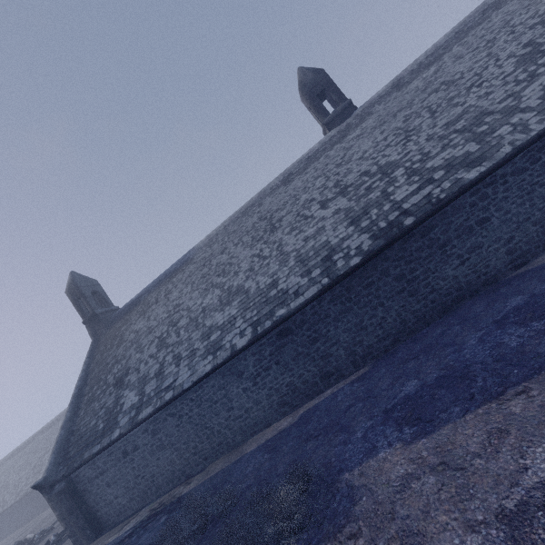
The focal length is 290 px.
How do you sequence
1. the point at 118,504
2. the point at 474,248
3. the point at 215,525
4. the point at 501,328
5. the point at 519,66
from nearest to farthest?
the point at 501,328, the point at 215,525, the point at 474,248, the point at 519,66, the point at 118,504

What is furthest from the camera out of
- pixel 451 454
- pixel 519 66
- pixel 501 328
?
pixel 519 66

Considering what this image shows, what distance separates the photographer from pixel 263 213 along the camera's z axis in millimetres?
15122

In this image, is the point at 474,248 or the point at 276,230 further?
the point at 276,230

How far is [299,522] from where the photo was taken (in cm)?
499

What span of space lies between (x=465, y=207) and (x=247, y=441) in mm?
10615

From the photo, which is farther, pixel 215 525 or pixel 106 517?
pixel 106 517

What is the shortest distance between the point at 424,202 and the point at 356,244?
2.41 m

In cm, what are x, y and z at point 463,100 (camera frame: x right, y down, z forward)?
(714, -642, 1071)

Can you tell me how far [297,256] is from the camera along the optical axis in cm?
1120

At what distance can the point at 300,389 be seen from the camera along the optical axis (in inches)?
394

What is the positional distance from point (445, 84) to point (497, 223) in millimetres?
7420

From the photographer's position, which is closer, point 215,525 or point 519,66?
point 215,525

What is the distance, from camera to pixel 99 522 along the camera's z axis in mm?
12292

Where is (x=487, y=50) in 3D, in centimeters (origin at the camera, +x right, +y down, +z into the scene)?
(869, -898, 1160)

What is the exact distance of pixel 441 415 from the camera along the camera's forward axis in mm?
5111

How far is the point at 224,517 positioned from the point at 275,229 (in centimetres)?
1020

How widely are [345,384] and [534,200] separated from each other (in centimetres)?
772

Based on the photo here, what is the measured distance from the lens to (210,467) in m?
10.7

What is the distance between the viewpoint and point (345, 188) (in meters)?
11.9

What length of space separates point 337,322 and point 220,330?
4680 millimetres

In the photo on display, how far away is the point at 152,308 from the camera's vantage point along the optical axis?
53.4ft

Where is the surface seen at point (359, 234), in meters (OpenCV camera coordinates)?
(2.96, -1.28, 9.86)
